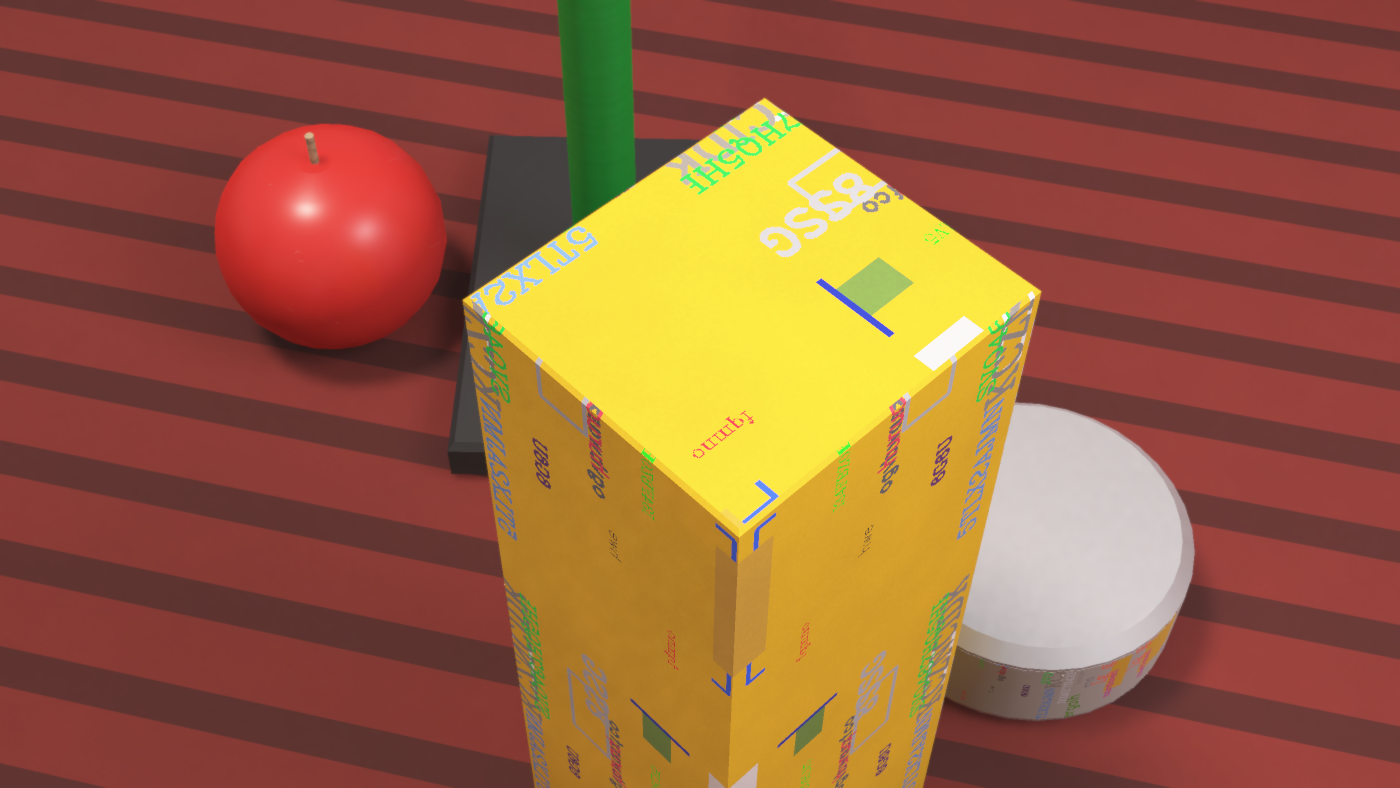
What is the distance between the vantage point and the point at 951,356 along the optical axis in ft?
0.965

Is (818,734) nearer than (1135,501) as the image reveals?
Yes

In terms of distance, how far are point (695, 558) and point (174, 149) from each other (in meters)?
0.375

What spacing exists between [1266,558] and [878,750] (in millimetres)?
160

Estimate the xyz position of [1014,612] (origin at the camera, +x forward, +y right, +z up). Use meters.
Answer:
(0.451, 0.080, -0.055)

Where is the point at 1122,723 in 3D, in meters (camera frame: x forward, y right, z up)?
(0.471, 0.112, -0.087)

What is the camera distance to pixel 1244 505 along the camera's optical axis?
1.689 feet

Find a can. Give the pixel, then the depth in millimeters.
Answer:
(1070, 572), 459 millimeters

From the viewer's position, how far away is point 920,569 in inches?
13.65

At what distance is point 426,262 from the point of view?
52.2 centimetres

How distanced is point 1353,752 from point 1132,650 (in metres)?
0.071

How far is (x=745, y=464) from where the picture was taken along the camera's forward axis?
0.280 meters

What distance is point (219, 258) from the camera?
52.2 centimetres

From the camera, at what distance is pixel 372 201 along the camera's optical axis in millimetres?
508

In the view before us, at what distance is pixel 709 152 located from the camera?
323 mm

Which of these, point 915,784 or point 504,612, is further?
point 504,612

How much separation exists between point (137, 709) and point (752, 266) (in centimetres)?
25.2

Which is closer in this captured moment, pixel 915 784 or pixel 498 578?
pixel 915 784
